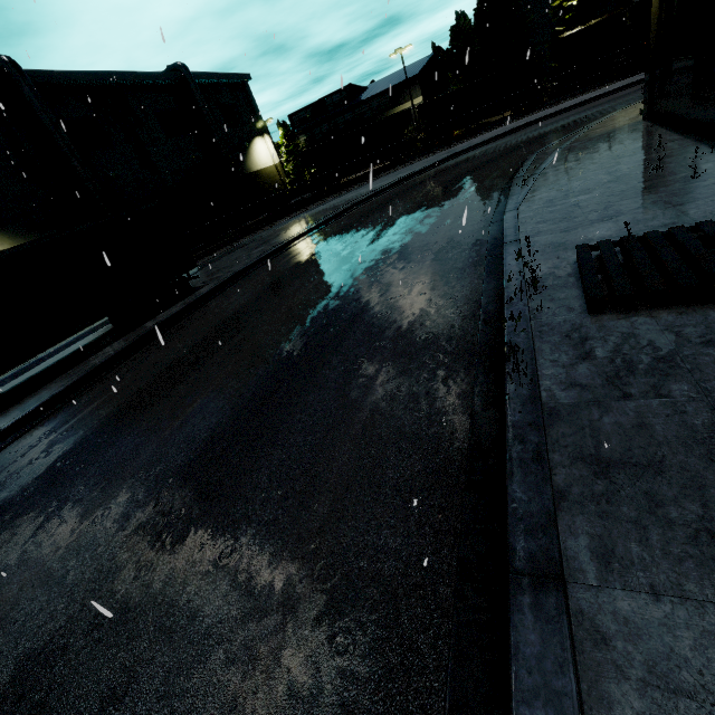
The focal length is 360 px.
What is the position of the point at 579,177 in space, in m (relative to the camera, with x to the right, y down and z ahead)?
(6.22, -5.06, 10.02)

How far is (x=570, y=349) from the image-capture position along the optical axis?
4137 millimetres

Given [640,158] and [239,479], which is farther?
[640,158]

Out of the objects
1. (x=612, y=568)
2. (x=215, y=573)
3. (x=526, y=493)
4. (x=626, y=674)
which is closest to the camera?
(x=626, y=674)

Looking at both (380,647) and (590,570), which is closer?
(590,570)

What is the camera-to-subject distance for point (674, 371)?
3.38 meters

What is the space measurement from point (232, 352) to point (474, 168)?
57.8 feet

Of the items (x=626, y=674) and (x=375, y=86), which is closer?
(x=626, y=674)

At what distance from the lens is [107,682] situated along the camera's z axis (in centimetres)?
302

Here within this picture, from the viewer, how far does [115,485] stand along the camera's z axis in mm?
5480

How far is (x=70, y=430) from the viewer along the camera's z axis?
7910 millimetres

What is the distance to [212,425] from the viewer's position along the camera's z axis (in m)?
6.00

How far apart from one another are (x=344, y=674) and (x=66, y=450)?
734 centimetres

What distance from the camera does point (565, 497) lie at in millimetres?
2734

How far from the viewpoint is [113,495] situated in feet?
17.3

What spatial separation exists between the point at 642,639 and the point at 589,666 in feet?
1.09

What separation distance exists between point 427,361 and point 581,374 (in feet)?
6.93

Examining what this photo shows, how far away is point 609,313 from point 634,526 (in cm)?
293

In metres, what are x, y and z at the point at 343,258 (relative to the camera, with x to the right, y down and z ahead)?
(-0.49, -3.48, 12.57)

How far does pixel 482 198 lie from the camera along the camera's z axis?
512 inches

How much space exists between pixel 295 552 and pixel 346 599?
2.43ft

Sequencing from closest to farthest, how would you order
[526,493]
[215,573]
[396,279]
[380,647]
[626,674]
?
[626,674] → [380,647] → [526,493] → [215,573] → [396,279]

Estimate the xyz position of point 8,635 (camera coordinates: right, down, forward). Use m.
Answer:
(-3.70, 2.94, 3.79)
